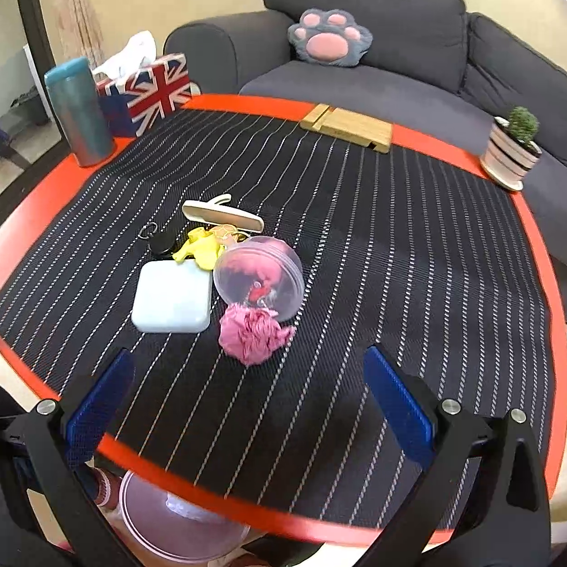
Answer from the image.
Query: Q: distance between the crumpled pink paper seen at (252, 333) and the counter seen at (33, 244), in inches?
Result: A string stretched from the crumpled pink paper seen at (252, 333) to the counter seen at (33, 244) would measure 11.1 inches.
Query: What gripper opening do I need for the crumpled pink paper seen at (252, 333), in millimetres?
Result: The true width of the crumpled pink paper seen at (252, 333) is 39 millimetres.
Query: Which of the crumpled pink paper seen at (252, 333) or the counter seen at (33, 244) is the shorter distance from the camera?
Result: Comparing the crumpled pink paper seen at (252, 333) with the counter seen at (33, 244), the nearer to the camera is the crumpled pink paper.
